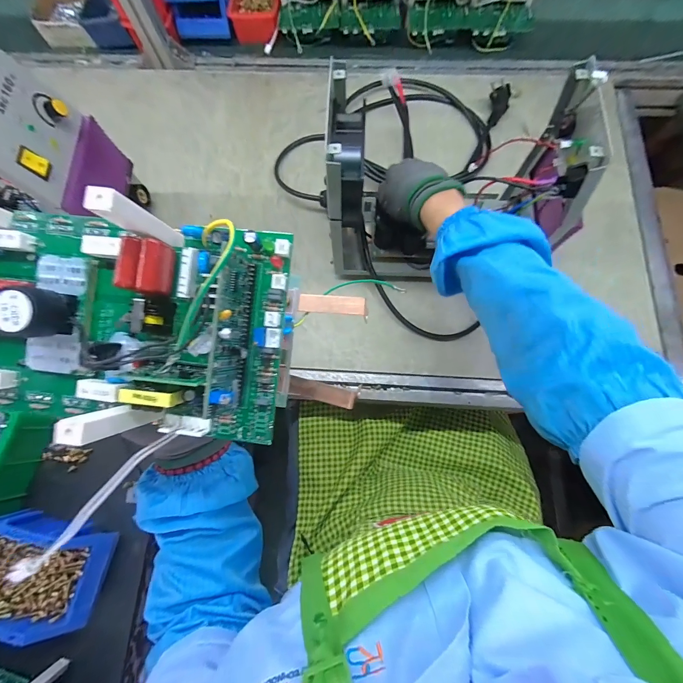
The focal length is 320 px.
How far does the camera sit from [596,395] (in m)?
0.230

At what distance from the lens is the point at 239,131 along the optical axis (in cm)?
60.5

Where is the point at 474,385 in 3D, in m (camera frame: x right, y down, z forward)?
(0.206, 0.068, 0.495)

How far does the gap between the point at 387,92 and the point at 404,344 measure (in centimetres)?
43.0

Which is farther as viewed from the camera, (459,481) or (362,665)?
(459,481)

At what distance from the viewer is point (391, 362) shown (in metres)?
0.494

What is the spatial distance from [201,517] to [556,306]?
1.181 ft

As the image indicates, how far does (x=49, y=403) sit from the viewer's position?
18.5cm

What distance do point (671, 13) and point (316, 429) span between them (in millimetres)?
1211

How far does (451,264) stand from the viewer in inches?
13.42

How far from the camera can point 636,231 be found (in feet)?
1.765

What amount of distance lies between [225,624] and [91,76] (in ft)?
3.087

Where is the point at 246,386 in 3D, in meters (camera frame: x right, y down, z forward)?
(-0.053, 0.025, 0.177)

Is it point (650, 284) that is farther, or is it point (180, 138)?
point (180, 138)

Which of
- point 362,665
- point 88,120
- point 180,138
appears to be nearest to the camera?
point 362,665

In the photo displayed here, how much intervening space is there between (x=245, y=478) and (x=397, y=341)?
0.293 m

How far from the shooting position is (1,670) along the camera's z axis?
370 mm

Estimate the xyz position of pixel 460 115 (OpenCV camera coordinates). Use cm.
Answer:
(21.8, -41.5, 58.9)

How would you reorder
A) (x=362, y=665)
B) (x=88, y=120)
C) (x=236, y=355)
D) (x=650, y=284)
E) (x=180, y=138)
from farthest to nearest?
(x=180, y=138) > (x=650, y=284) > (x=88, y=120) > (x=362, y=665) > (x=236, y=355)

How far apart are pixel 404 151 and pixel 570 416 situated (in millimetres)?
468

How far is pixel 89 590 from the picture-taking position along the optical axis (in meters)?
0.395

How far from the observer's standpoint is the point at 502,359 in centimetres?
31.8

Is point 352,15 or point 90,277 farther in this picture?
point 352,15
